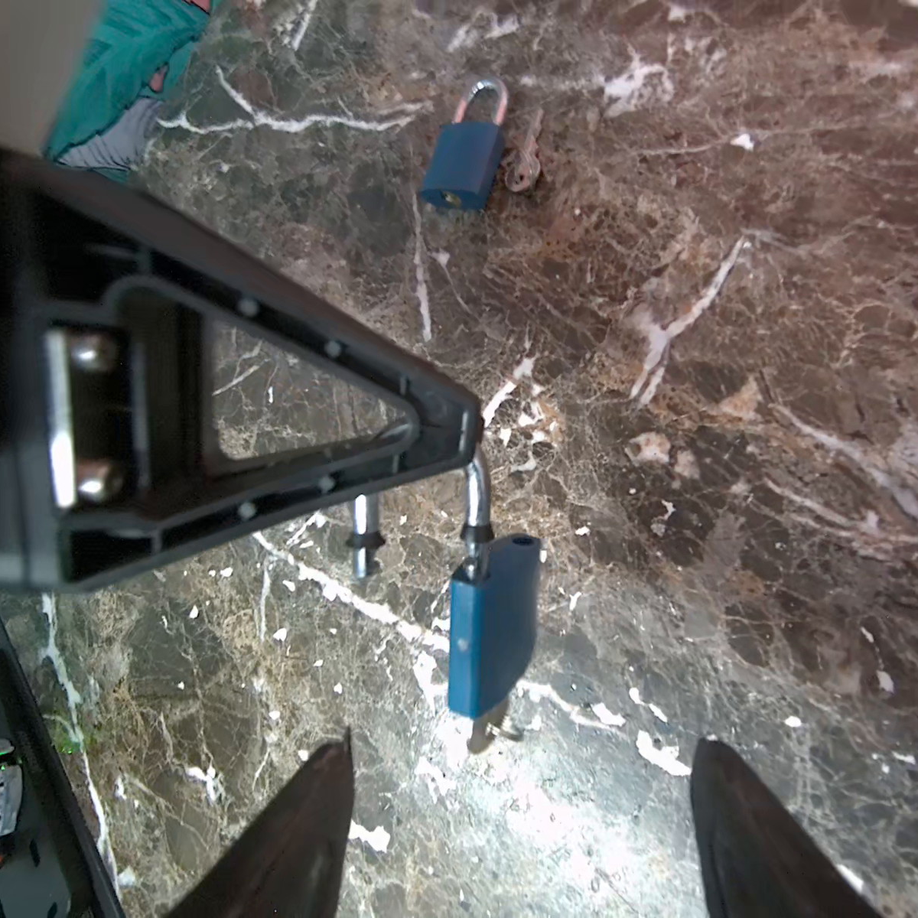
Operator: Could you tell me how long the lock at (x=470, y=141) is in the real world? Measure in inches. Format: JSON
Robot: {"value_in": 2.8}
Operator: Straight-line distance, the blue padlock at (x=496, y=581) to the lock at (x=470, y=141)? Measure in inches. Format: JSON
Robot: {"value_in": 8.6}
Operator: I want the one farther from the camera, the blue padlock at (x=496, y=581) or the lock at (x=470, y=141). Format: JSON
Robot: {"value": "lock"}
